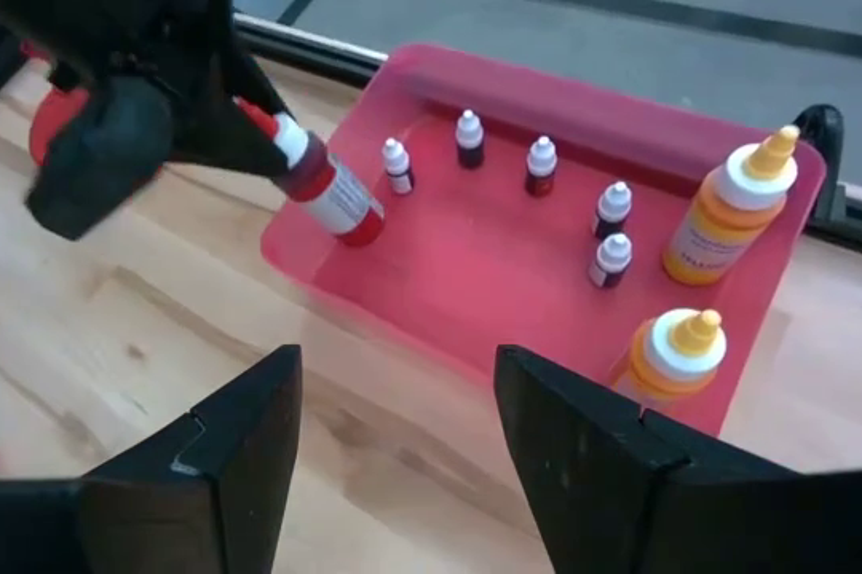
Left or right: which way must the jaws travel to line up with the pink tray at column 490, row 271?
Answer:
right
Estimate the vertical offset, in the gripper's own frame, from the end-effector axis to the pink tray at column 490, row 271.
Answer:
down 2.3 inches
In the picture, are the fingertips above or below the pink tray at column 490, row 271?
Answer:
below
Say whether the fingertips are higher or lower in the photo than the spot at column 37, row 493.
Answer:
higher
